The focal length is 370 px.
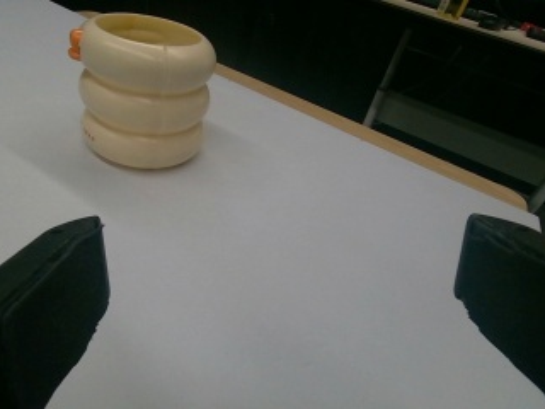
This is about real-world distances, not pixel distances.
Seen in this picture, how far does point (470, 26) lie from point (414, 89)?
2.075ft

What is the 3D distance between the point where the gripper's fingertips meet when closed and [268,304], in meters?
0.126

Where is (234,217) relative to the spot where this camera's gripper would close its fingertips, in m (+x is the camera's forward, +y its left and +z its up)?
(0.170, 0.031, -0.001)

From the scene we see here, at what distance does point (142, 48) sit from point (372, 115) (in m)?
1.609

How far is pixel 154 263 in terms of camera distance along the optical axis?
8.91 inches

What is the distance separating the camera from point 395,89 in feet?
5.702

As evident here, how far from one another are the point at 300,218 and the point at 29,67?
34.9 cm

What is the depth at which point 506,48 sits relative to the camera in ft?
3.406

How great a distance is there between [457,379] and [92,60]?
308mm

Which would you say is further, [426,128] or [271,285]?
[426,128]

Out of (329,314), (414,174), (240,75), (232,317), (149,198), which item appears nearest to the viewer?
(232,317)

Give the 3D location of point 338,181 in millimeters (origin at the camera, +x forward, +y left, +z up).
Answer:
(368, -63, 22)

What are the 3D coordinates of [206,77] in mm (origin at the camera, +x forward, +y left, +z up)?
(281, 51, 97)

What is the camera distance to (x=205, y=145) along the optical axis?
354mm

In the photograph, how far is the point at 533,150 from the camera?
1648mm

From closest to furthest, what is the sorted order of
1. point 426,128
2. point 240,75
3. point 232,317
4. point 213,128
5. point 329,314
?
1. point 232,317
2. point 329,314
3. point 213,128
4. point 240,75
5. point 426,128

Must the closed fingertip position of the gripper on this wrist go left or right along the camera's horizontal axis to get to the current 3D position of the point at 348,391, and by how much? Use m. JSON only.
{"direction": "right", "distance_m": 0.039}

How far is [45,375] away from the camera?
63mm

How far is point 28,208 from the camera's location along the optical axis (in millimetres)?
232

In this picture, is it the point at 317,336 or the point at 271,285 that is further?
the point at 271,285

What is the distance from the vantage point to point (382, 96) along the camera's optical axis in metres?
1.691

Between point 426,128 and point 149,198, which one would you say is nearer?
point 149,198

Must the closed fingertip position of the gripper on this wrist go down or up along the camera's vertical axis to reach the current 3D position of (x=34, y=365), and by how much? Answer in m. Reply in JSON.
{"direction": "down", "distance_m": 0.019}

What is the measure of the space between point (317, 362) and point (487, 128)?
1786 mm

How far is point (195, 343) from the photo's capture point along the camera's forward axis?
19.3 centimetres

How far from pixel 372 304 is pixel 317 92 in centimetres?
182.5

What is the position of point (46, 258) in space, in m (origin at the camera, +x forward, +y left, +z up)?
(0.066, 0.043, -0.010)
